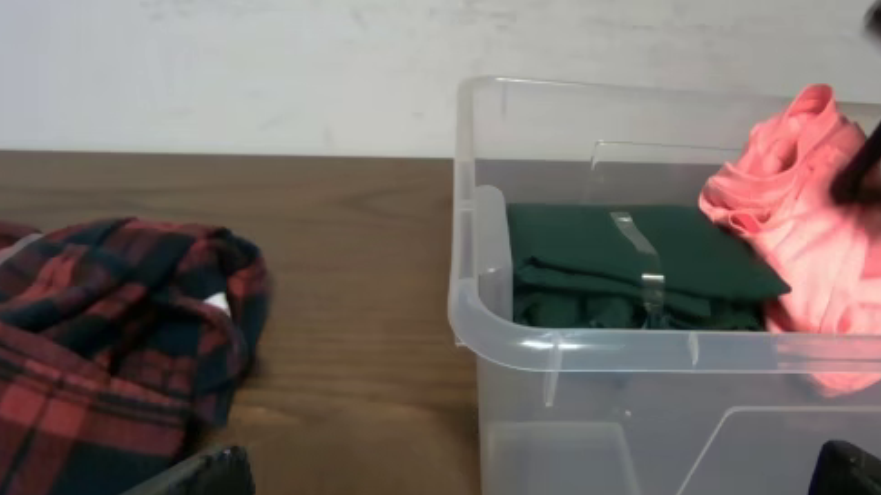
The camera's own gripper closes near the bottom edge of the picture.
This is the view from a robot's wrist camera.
### Operator question: is the green garment @ (566, 254) to the gripper's left in this view? True or false?
False

### What's the remaining forward stroke to the red-and-dark plaid flannel garment @ (95, 352)? Measure in centimeters.
About 16.1cm

### Left or right: which way must the jaws travel to line up with the red-and-dark plaid flannel garment @ (95, 352)?
Left

### How far forward along the gripper's axis does the green garment @ (566, 254) sit relative to the gripper's fingertips? Measure in centimeters.
About 23.9cm

